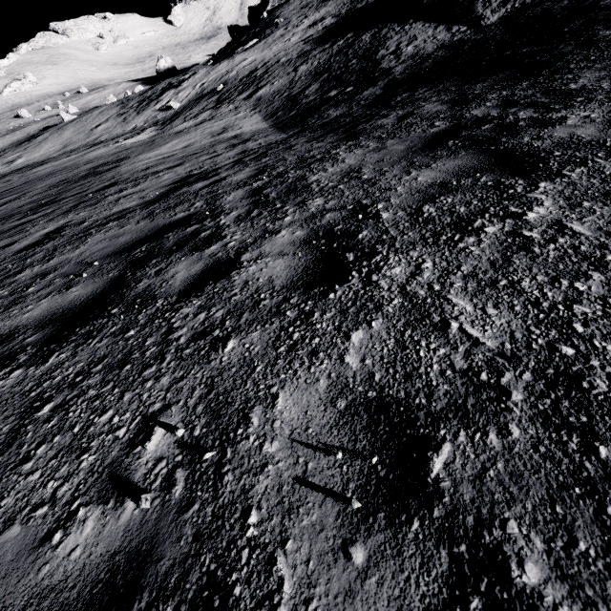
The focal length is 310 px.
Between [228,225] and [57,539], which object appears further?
[228,225]

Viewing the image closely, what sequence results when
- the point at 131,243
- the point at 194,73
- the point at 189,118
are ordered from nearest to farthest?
1. the point at 131,243
2. the point at 189,118
3. the point at 194,73

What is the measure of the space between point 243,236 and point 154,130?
978 inches

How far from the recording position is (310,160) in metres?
5.33

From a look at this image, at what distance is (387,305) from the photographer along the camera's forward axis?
1700mm

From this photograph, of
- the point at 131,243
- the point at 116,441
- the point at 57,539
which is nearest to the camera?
the point at 57,539

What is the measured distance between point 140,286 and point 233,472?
218 cm

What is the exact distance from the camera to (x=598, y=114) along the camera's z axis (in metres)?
3.31

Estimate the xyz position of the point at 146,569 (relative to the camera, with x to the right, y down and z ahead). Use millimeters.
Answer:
(-514, 854, 988)

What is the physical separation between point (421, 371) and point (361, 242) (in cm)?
133

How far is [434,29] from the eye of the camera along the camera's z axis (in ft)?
48.4

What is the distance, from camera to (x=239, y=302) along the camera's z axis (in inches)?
83.8

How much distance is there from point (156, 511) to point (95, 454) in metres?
0.49

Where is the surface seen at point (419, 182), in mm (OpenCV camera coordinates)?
(1158, -1245, 3102)

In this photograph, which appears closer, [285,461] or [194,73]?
[285,461]

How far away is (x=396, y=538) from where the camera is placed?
892 mm

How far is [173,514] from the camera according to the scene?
1.10m

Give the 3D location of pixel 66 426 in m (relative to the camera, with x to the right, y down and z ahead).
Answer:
(-1.24, 0.62, 1.58)

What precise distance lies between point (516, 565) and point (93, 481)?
153 centimetres

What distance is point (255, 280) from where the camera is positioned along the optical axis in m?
2.33

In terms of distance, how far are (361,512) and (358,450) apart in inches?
7.8

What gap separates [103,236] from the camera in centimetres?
462

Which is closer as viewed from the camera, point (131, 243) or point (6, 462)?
point (6, 462)
